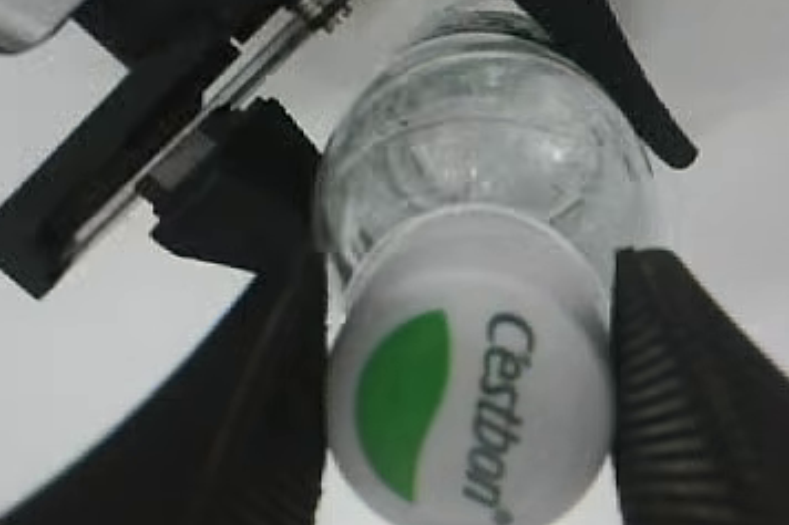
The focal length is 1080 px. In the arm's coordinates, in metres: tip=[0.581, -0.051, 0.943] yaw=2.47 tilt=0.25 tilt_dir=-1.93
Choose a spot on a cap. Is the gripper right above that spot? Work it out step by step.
Cap: at (466, 408)
Spot straight below the gripper: (473, 333)
Error right in the picture ≈ -0.001 m
Error up in the picture ≈ -0.006 m
Picture right, in the arm's axes = (cos(yaw), sin(yaw)) = (cos(2.47), sin(2.47)) = (-0.783, 0.622)
Picture up, in the arm's axes = (-sin(yaw), cos(yaw)) = (-0.622, -0.783)
Move = error right × picture right + error up × picture up = -0.001 × (-0.783, 0.622) + (-0.006) × (-0.622, -0.783) = (0.005, 0.004) m
Target = tip + move = (0.581, -0.051) + (0.005, 0.004) = (0.586, -0.047) m
Distance to move = √(0.005² + 0.004²) = 0.006 m
Lined up (within 0.02 m)? 0.006 < 0.02, so yes
